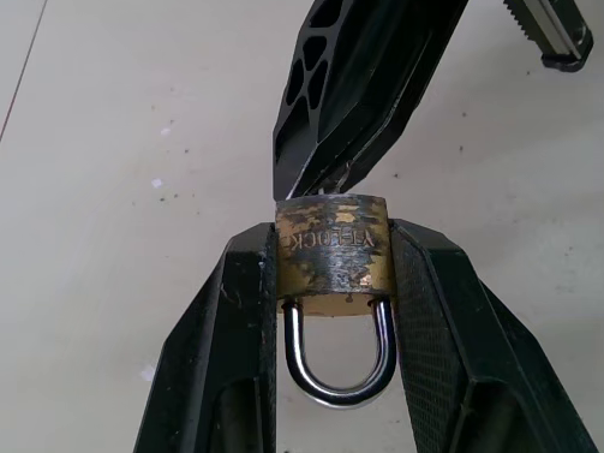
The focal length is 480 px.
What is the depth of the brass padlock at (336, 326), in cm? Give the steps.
Physical size ≈ 4.0 cm
Endpoints: (334, 194), (338, 407)
Apparent size = √((338 − 334)² + (407 − 194)²) = 213 px
Depth = focal length × physical size / apparent size = 480 × 4.0 / 213 = 9.0 cm
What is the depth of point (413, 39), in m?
0.106
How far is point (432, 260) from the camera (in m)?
0.075
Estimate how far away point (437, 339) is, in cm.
6.7
